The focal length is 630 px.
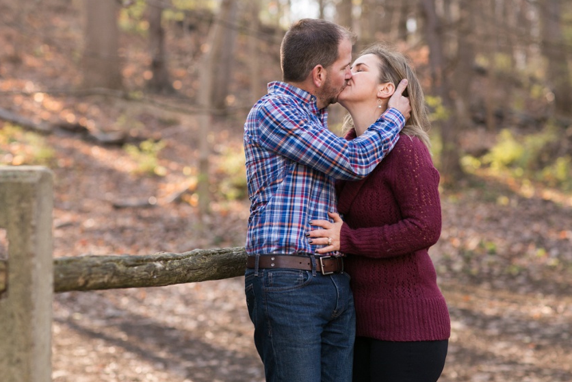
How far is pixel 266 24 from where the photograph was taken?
3156 cm

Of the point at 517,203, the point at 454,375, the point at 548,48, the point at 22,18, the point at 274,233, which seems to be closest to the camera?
the point at 274,233

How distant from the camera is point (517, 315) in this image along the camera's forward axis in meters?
7.78

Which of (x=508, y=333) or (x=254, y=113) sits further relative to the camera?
(x=508, y=333)

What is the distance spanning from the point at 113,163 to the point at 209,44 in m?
5.55

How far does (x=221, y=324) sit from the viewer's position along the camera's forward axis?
7.50 metres

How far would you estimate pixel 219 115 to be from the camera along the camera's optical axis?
21.3 m

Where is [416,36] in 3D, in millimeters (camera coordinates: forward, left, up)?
(25929, -5353, 6338)

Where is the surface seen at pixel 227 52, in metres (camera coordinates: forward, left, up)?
(23.74, 2.21, 5.23)

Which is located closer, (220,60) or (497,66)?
(220,60)

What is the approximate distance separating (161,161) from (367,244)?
1366cm

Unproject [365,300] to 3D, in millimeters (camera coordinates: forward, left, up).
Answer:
(2820, -351, -488)

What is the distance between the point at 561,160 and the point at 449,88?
184 inches

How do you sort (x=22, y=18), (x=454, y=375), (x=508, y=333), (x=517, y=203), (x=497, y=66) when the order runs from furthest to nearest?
(x=497, y=66) > (x=22, y=18) > (x=517, y=203) > (x=508, y=333) > (x=454, y=375)

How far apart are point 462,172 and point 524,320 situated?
8674mm

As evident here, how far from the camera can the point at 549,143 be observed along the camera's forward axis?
1959 centimetres

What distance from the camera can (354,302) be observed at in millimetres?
2849

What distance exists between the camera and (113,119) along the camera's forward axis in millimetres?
18628

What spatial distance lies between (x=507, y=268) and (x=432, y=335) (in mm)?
7614

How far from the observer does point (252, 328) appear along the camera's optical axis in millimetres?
7372

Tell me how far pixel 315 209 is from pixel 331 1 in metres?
13.1

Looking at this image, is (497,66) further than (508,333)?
Yes

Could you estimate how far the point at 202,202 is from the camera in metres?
11.3
